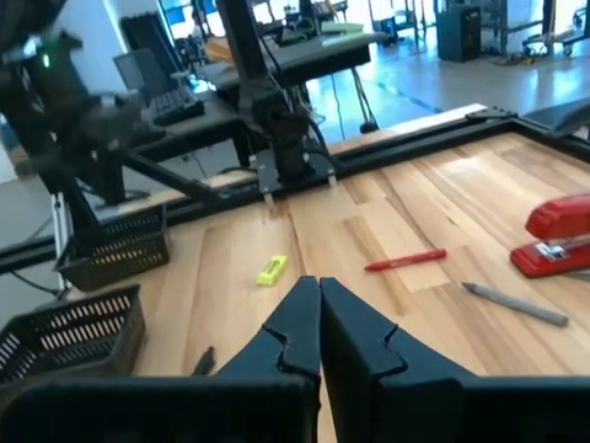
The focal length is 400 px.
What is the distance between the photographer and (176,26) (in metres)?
3.758

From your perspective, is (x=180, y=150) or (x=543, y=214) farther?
(x=180, y=150)

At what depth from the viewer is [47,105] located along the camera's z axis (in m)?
0.469

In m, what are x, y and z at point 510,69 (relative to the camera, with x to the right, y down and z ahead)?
(1.977, -1.391, 3.696)

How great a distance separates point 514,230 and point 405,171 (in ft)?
0.729

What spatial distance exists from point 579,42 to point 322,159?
4309 mm

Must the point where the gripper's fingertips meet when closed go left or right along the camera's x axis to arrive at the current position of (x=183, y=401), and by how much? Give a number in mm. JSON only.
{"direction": "left", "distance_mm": 17}

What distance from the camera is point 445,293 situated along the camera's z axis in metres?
0.382

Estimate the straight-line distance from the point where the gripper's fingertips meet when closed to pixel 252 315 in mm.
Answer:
328

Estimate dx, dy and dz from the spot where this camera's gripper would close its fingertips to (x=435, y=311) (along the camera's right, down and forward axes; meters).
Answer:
(0.121, 0.063, 0.256)

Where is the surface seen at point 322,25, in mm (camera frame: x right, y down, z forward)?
(86, -615, 1253)

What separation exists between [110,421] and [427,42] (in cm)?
596.3

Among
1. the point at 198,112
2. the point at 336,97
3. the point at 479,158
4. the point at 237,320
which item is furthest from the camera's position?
the point at 336,97

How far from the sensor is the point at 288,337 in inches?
2.75

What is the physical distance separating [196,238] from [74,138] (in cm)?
21.8

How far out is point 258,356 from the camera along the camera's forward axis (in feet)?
0.207

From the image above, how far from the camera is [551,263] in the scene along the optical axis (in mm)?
366

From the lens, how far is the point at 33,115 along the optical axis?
0.509 meters

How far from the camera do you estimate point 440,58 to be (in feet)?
14.963

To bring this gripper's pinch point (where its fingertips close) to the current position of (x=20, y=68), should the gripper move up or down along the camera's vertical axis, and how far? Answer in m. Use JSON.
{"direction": "up", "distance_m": 0.199}

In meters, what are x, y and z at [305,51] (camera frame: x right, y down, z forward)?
(0.028, -0.463, 1.087)

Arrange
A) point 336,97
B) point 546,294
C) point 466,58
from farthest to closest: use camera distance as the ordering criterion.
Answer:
1. point 466,58
2. point 336,97
3. point 546,294

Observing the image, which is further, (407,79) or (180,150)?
(407,79)

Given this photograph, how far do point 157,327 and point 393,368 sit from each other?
1.410ft

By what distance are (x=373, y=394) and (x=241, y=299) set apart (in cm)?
40.0

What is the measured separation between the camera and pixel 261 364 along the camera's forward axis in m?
0.061

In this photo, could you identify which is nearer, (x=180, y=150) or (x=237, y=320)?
(x=237, y=320)
